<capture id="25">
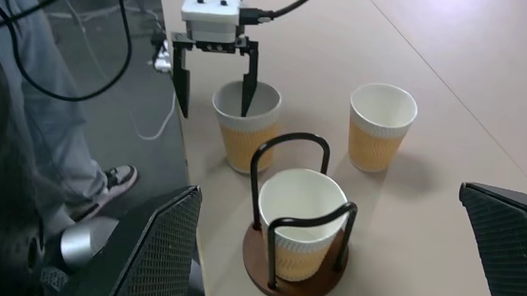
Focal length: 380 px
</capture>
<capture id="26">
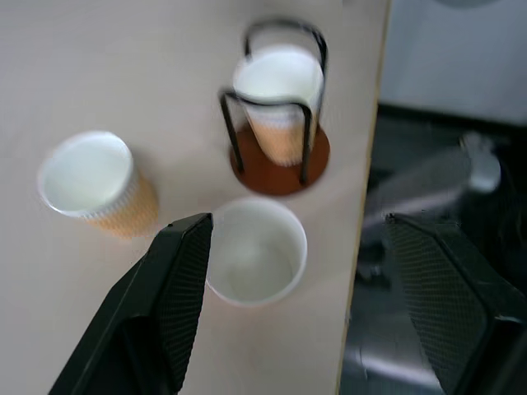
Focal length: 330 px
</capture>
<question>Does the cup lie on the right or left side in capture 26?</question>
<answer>left</answer>
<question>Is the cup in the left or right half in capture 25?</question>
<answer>right</answer>
